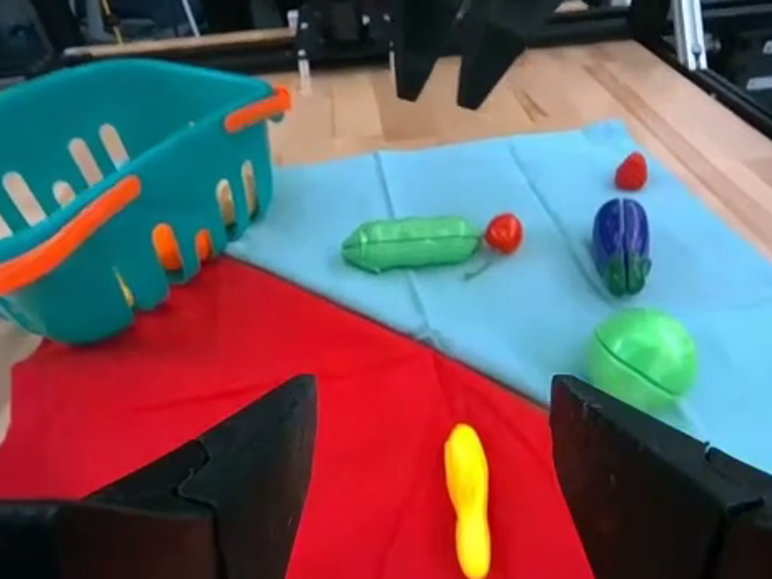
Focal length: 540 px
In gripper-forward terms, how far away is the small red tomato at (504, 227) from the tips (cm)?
Roughly 24.7 centimeters
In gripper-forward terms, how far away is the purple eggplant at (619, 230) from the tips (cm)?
Roughly 22.4 centimeters
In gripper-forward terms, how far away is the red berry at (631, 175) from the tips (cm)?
Roughly 30.9 centimeters
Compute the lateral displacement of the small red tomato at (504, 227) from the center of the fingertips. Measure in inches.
Right 2.6 inches
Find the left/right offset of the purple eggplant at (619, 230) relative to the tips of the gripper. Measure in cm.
Right 13.0 centimeters
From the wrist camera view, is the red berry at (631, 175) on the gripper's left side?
No
